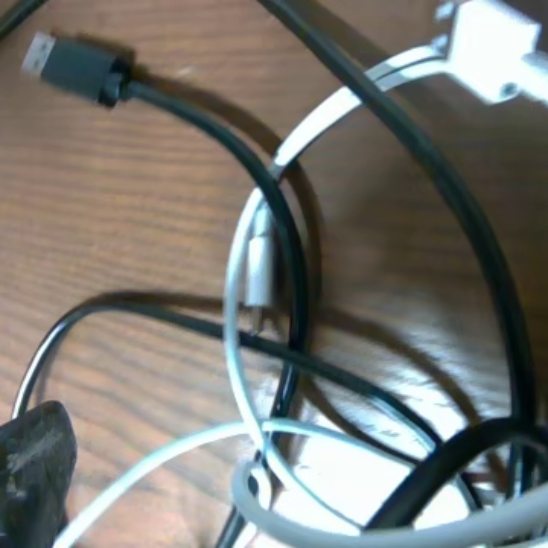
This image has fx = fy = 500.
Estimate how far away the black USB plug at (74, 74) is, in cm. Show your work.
Actual size: about 1.5 cm
Edge pixels: (68, 92), (87, 42)
Size in the image = sqrt((87 - 68)^2 + (92 - 42)^2) = 53 px
Depth = focal length * actual size / size in the image = 500 * 1.5 / 53 = 14.2 cm
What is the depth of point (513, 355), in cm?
10.2
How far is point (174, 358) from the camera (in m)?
0.149
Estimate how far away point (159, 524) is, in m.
0.158
